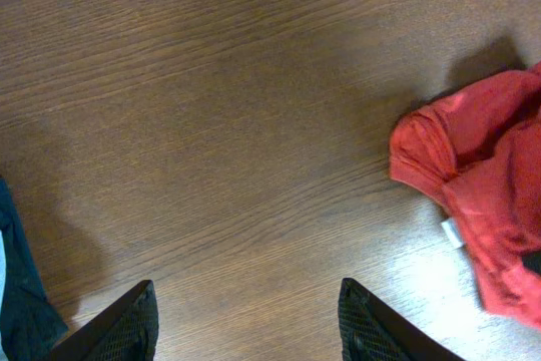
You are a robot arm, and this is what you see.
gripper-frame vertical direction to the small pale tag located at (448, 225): down
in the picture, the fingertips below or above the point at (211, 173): below
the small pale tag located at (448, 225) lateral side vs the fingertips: right
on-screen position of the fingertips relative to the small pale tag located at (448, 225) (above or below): below
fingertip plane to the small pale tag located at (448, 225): 18.6 cm
